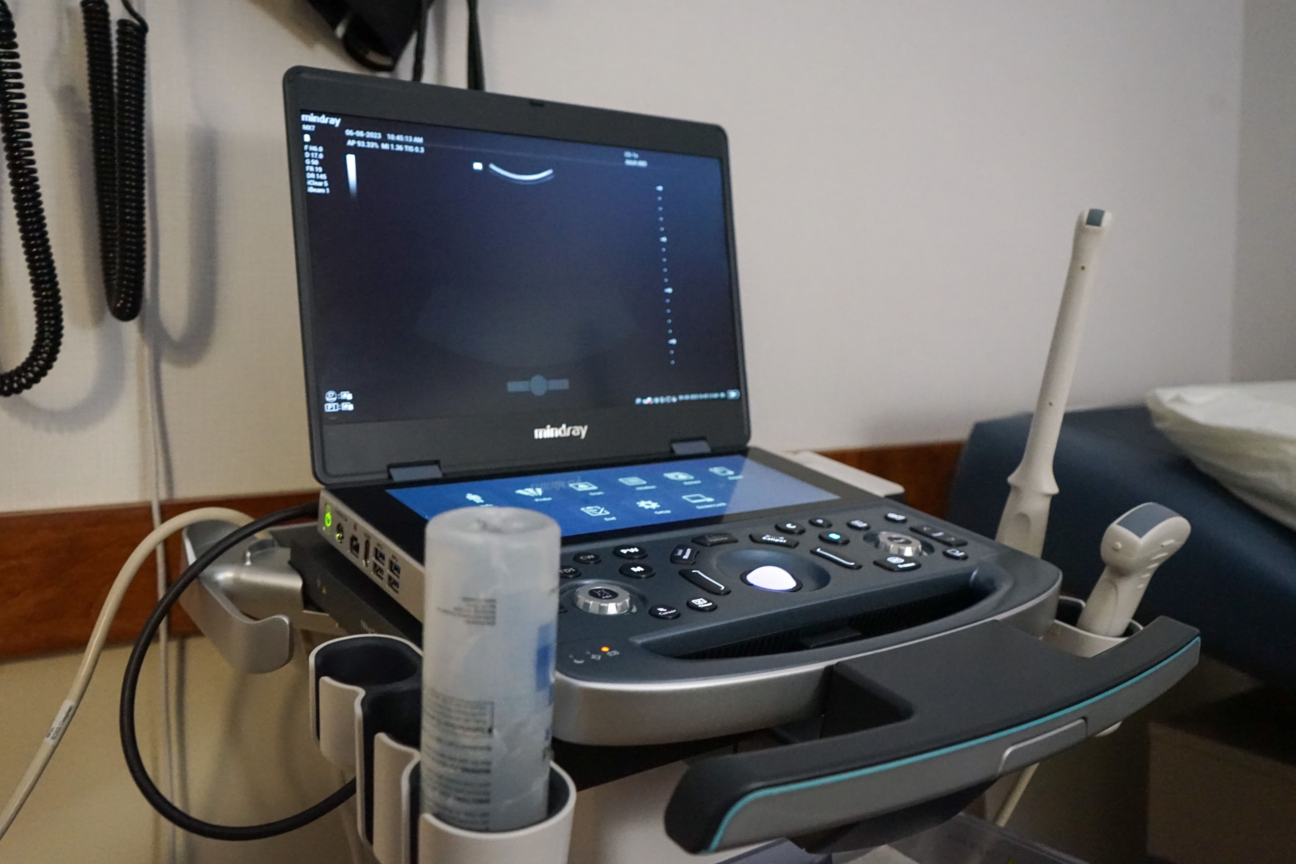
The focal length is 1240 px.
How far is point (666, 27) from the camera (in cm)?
125.3
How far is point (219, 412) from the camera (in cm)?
107.0
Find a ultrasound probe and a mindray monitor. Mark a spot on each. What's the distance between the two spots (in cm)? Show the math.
Ultrasound probe: pixel (1054, 394), depth ≈ 99.6 cm
Mindray monitor: pixel (507, 280), depth ≈ 98.2 cm
Difference across the image ≈ 44.8 cm
Depth difference = 99.6 − 98.2 = 1.4 cm
Total distance = √(difference across the image² + depth difference²) = √(44.8² + 1.4²) = 44.8 cm
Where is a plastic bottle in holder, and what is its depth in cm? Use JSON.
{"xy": [489, 665], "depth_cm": 58.5}
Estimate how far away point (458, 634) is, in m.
0.582
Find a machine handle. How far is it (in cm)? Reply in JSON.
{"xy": [923, 731], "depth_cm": 62.9}
